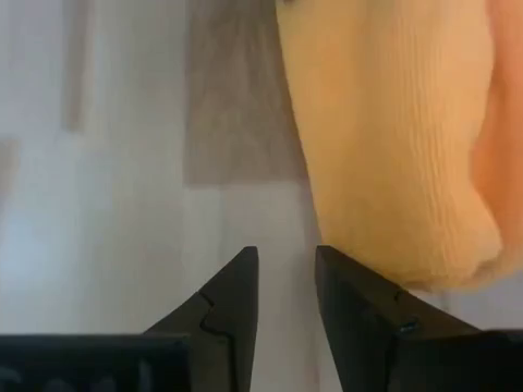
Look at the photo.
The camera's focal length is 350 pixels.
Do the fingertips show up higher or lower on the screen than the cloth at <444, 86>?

Lower.

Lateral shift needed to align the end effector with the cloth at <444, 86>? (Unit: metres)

0.043 metres right.

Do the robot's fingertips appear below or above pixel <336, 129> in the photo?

Below.

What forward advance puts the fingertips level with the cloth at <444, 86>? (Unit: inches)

0.3 inches.

